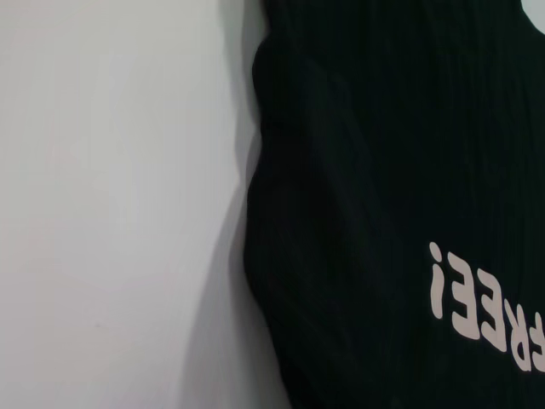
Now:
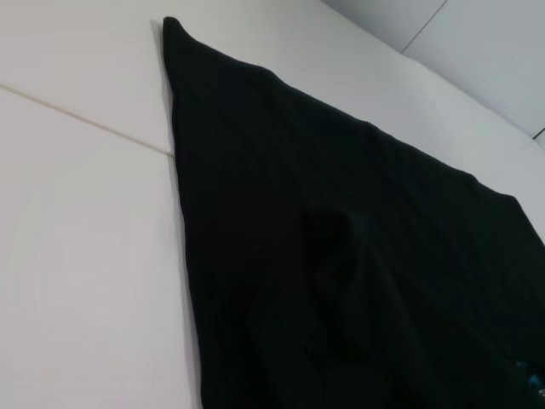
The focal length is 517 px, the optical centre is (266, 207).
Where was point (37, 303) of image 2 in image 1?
[136, 15]
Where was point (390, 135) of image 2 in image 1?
out of view
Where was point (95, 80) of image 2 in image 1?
out of view
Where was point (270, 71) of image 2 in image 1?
out of view
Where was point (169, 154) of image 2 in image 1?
out of view
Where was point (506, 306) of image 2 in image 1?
[520, 171]
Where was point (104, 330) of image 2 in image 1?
[190, 61]
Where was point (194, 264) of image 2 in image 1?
[272, 32]
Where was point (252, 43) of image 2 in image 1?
out of view
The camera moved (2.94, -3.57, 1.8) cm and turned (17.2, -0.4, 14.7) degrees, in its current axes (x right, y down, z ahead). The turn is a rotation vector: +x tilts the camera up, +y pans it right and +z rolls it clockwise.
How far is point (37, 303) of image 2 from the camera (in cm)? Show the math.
Same point in image 1: (136, 15)
Lens distortion: small
Corrected for the turn = (136, 15) rotated by (-17.2, 0.4, -14.7) degrees = (124, 213)
Parallax in y = 213 - 303 = -90 px
Pixels from centre = 213 - 207 = 6 px
Depth = (focal length * move down - pixels from centre * move ahead) / parallax = (517 * (-3.57) - 6 * 1.8) / (-90) = (-1845.69 - 10.8) / (-90) = -1856.49 / (-90) = 20.6 cm
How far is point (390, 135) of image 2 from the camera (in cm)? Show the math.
Same point in image 1: out of view, so can't triangulate
Estimated depth: about 57.9 cm
